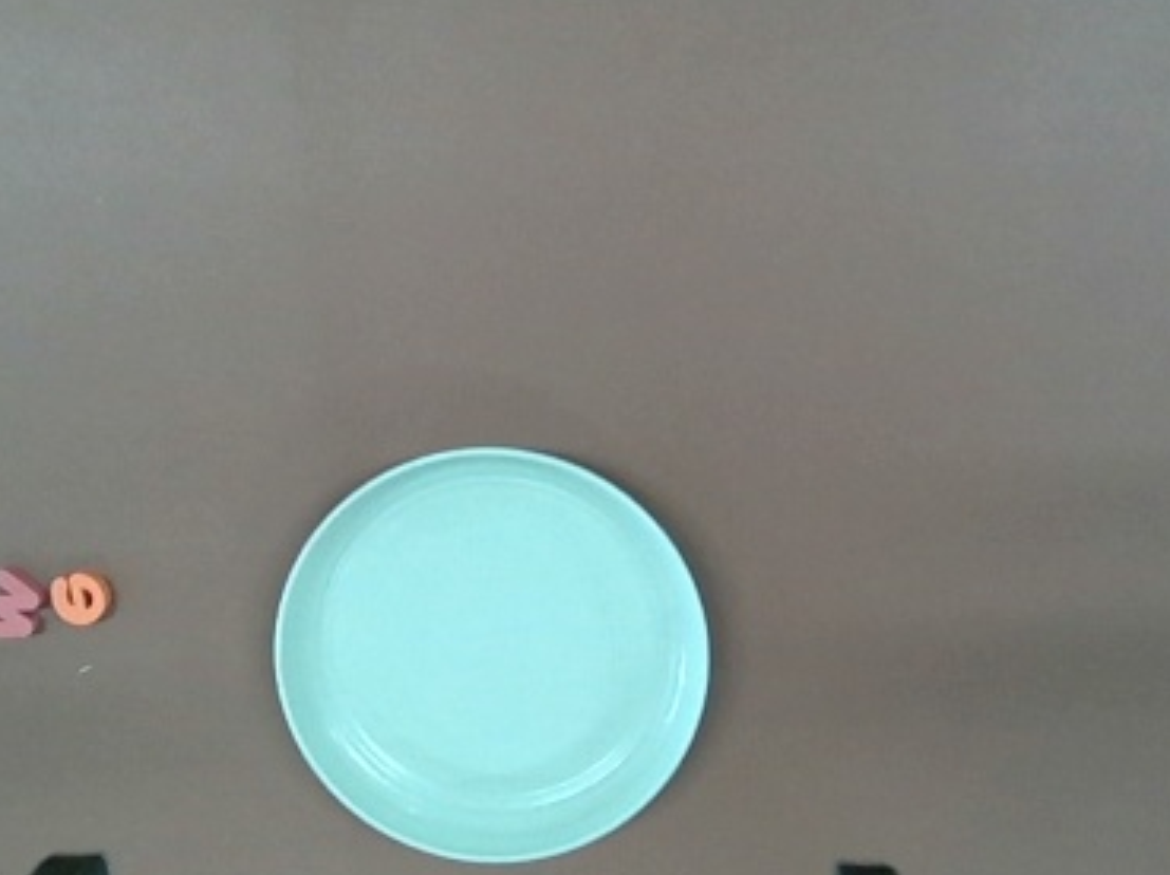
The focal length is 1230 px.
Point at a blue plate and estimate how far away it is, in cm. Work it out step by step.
Pixel: (486, 638)
Edges: (277, 654), (708, 654)
Apparent size = 708 - 277 = 431 px
Real size ≈ 19.8 cm
Distance from the camera = focal length × real size / apparent size = 1230 × 19.8 / 431 = 56.5 cm
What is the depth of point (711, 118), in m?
0.54
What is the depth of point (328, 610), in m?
0.57
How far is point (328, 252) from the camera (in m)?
0.55
